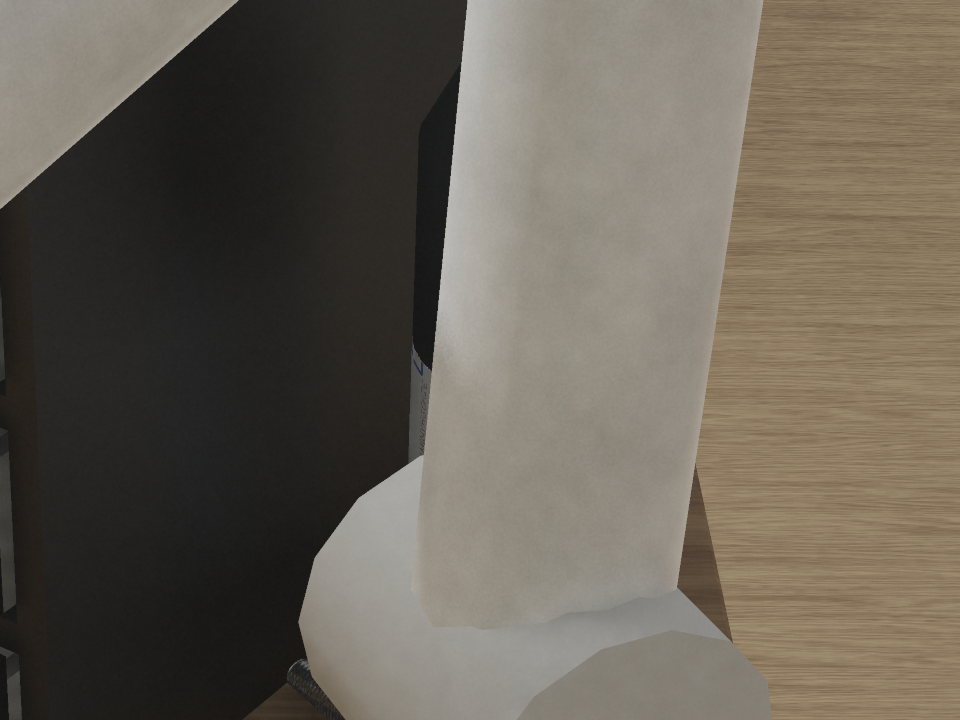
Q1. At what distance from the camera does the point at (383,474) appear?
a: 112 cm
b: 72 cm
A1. a

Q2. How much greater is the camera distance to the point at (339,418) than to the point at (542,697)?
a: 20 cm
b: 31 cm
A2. b

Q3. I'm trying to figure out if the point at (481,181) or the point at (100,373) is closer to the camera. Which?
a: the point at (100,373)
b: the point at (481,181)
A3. b

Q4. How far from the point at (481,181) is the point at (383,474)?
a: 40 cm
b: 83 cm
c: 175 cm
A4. a

